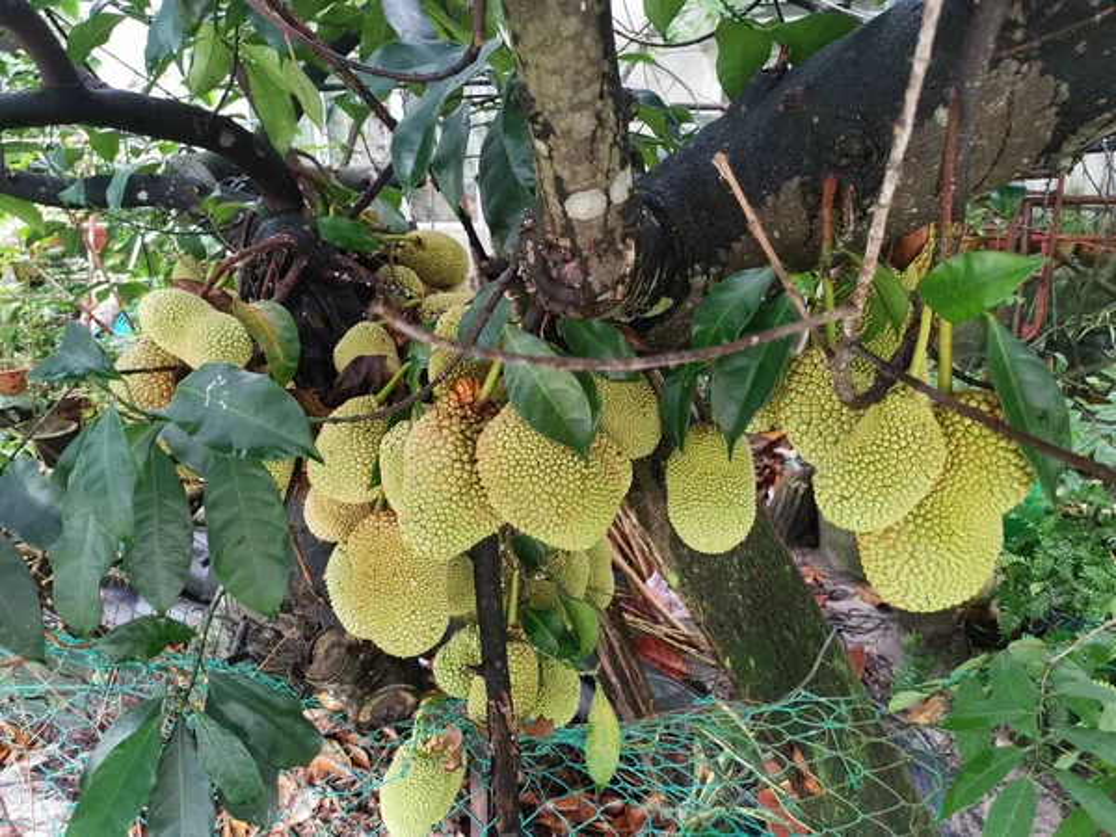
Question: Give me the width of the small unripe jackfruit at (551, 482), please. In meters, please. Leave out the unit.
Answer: 0.170

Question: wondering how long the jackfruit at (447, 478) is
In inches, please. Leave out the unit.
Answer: 8.1

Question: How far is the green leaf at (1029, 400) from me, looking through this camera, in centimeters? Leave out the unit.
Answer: 93.7

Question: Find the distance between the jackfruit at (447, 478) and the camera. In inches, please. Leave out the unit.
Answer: 46.1

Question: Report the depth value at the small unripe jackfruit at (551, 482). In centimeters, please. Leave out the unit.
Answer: 114.3

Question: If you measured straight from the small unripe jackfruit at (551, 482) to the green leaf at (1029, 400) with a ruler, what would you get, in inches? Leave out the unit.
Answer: 19.2

